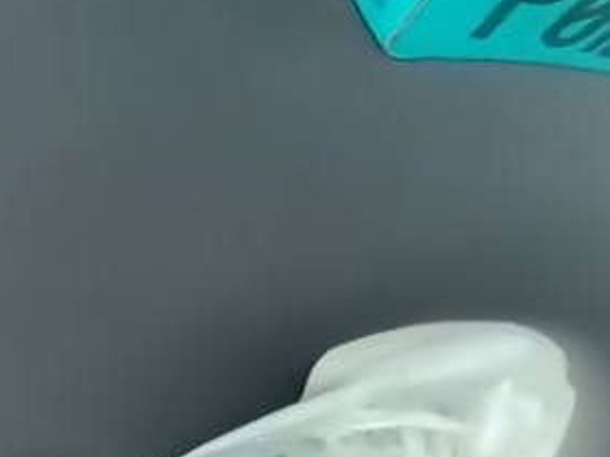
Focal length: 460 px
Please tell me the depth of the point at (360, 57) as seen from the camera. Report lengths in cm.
Approx. 26.8 cm.
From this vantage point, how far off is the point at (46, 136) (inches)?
Approx. 8.3 in.
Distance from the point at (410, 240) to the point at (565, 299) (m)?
Approx. 0.114 m.
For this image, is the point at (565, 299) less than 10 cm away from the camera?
No.
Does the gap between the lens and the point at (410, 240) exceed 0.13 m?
Yes.
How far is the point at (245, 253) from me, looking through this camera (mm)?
Approx. 216 mm.
